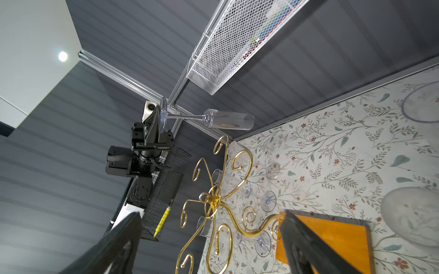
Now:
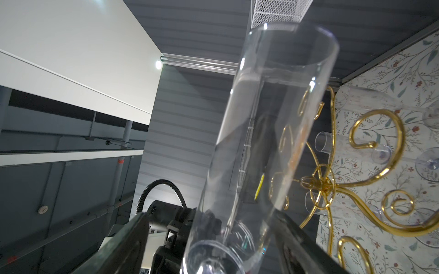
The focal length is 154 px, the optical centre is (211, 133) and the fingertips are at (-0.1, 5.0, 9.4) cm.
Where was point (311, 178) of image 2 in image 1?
[207, 194]
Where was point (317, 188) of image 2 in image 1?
[210, 202]
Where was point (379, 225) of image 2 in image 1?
[240, 231]
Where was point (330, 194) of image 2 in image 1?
[216, 205]
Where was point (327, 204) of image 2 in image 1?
[213, 213]
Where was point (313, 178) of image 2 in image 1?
[208, 194]
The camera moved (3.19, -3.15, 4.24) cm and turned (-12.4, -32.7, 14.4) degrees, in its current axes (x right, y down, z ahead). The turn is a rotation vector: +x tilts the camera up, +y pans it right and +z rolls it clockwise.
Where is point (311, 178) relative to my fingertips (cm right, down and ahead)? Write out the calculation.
Same point in image 1: (207, 194)
Lens distortion: small, but non-square pixels can throw off triangulation
Depth ~ 20.9 cm
Right of the camera ~ 13.6 cm
Down from the camera ~ 5.8 cm
From the fingertips = (right, down, depth) - fingertips = (13.6, 5.8, 20.9) - (-0.1, 5.0, 9.4) = (13.7, 0.8, 11.5) cm
Between the fingers? no
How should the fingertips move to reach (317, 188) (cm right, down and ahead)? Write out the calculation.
Same point in image 1: (210, 202)
Lens distortion: small
Without the rotation = (210, 202) rotated by (12.4, 32.7, -14.4) degrees = (321, 160)
Parallax in y = 160 - 188 = -28 px
Pixels from centre = 160 - 133 = 27 px
Depth = (focal length * move down - pixels from centre * move ahead) / parallax = (154 * (-3.15) - 27 * 4.24) / (-28) = (-485.1 - 114.48) / (-28) = -599.58 / (-28) = 21.4 cm
Right of the camera ~ 14.9 cm
Down from the camera ~ 7.2 cm
From the fingertips = (right, down, depth) - fingertips = (14.9, 7.2, 21.4) - (-0.1, 5.0, 9.4) = (15.0, 2.2, 12.0) cm
Between the fingers? no
